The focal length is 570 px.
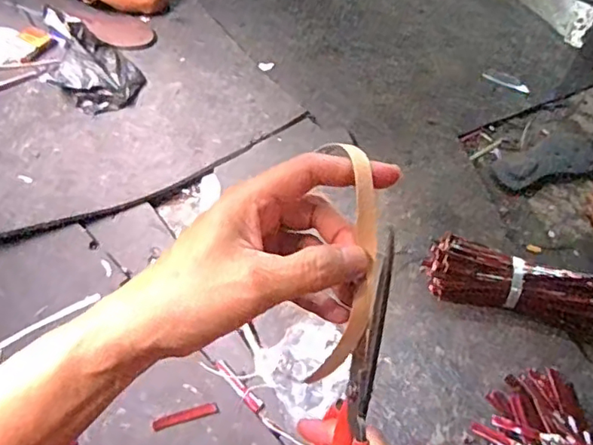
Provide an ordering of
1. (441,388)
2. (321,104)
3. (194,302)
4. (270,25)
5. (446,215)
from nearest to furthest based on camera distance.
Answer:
1. (194,302)
2. (441,388)
3. (446,215)
4. (321,104)
5. (270,25)

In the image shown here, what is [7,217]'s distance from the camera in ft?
2.902

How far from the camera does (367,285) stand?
30.0 cm

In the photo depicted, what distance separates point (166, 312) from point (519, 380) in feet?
1.998

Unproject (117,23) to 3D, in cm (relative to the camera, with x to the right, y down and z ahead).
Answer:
(-39.1, -43.4, 125.1)

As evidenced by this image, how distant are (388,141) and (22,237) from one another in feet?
2.029

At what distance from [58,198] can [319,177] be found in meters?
0.739

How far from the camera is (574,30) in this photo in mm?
1269

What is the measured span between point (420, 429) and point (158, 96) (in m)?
0.774

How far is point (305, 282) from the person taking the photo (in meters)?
0.276

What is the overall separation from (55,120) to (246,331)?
0.574 m

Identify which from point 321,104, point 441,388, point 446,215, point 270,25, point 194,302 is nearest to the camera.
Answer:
point 194,302

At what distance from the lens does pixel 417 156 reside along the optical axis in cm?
99.1

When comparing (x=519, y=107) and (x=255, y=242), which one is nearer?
(x=255, y=242)

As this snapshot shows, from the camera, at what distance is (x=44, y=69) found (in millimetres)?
1095

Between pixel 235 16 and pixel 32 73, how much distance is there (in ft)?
1.444

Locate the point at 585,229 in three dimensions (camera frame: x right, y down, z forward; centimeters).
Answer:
(47.9, 1.2, 93.6)

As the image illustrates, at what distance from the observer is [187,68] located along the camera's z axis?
3.790ft

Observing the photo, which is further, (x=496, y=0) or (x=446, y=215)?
(x=496, y=0)

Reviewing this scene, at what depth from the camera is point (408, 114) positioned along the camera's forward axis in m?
1.070

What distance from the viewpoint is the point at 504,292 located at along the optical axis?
809 mm

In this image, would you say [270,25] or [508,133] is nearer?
[508,133]

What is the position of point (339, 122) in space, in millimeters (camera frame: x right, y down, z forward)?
(78, -180, 1027)
